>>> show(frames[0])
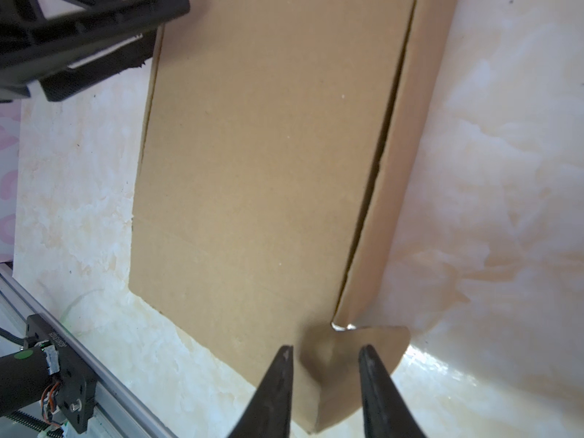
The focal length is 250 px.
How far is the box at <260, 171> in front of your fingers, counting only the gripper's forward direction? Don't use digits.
four centimetres

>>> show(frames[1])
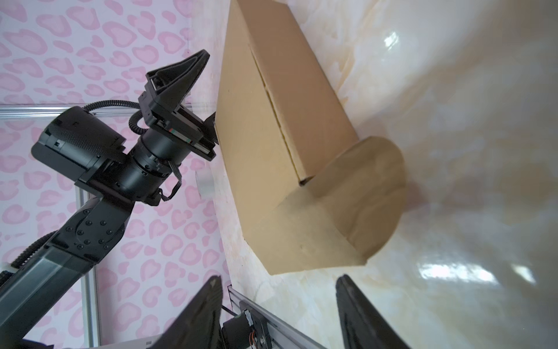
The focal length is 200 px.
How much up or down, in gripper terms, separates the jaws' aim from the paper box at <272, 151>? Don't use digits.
up four centimetres

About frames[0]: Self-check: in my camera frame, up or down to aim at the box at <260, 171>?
up

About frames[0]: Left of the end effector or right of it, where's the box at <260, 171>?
left

